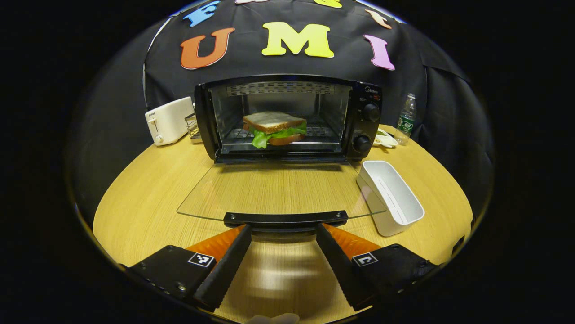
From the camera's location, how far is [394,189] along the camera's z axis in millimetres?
205

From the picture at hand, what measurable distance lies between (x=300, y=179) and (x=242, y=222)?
0.15m

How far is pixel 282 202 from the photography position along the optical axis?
223 mm

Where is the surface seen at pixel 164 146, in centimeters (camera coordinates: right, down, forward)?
(-46.0, -8.2, 39.3)

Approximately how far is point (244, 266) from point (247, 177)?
0.609 ft

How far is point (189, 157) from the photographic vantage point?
0.33 m

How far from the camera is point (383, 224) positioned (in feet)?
0.49

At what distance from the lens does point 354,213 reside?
19.5 cm

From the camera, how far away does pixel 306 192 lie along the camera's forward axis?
240 millimetres

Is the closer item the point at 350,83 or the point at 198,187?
the point at 350,83

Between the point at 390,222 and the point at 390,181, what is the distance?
0.12 metres

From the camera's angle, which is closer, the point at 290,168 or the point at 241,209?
the point at 241,209

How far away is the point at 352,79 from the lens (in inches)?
21.02

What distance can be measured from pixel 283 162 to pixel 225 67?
0.61 meters

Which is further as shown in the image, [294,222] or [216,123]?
[216,123]

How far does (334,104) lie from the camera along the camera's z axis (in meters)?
0.28

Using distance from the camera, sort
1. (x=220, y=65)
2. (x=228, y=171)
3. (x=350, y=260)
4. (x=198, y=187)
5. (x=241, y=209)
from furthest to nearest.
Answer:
(x=220, y=65) > (x=228, y=171) > (x=198, y=187) > (x=241, y=209) > (x=350, y=260)

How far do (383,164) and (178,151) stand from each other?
552 mm

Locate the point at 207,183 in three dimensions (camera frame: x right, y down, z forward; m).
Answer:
(-0.158, 0.042, 0.257)

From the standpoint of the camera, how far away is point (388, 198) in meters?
0.21

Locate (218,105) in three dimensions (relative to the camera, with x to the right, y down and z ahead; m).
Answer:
(-0.137, -0.135, 0.245)

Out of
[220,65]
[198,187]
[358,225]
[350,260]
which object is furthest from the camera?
[220,65]

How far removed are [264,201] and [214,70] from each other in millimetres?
710
